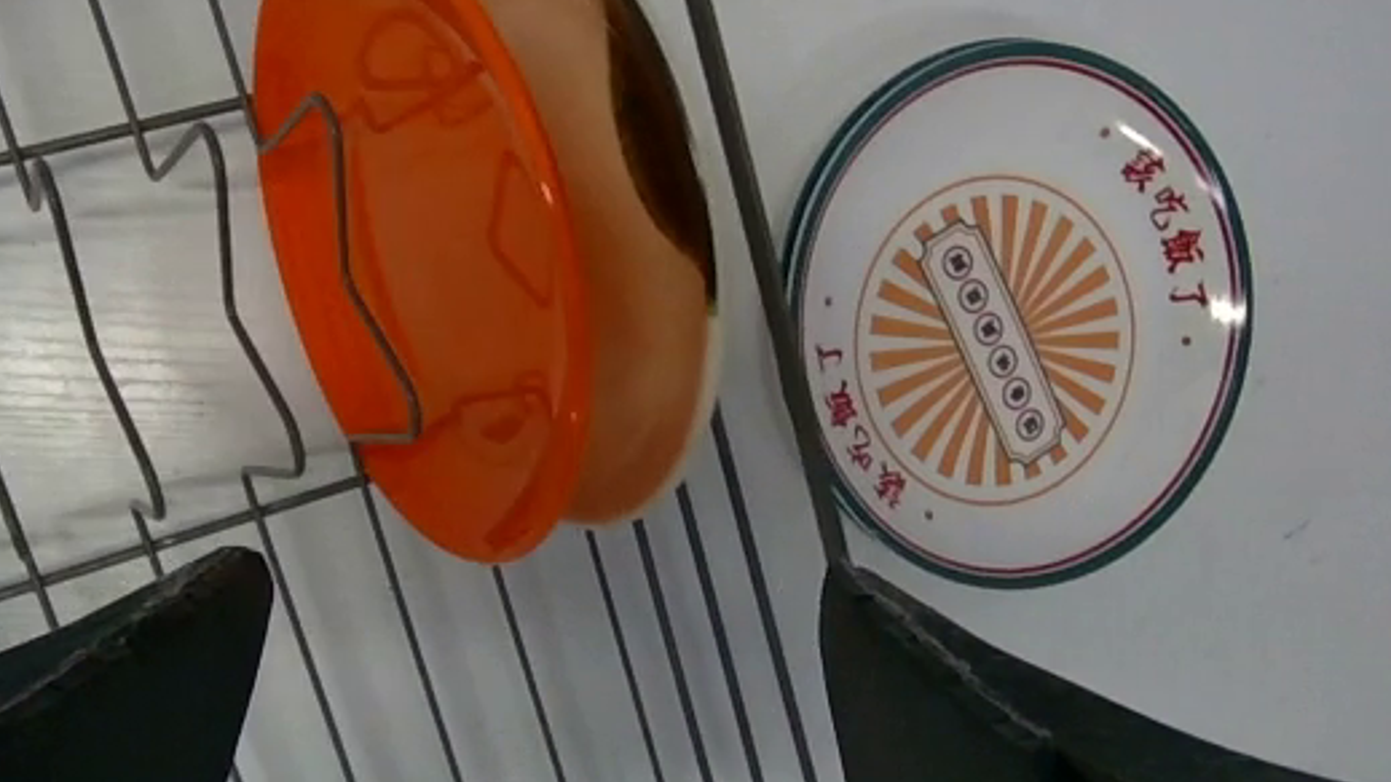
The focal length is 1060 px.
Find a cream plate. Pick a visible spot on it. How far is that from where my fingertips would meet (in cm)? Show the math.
Where the fingertips would meet: at (536, 583), depth ≈ 14.9 cm
Cream plate: at (1022, 279), depth ≈ 35.8 cm
Ahead = object depth − fingertip depth = 35.8 − 14.9 = 20.9 cm
Right of the fingertips ≈ 15.8 cm
Down from the fingertips ≈ -8.0 cm
Total distance = √(ahead² + right² + down²) = √(20.9² + 15.8² + (-8.0)²) = 27.4 cm
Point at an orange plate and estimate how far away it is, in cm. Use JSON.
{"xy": [408, 33], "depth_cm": 20.8}
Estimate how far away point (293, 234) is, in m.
0.290
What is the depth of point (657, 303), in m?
0.204
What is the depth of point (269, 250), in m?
0.308
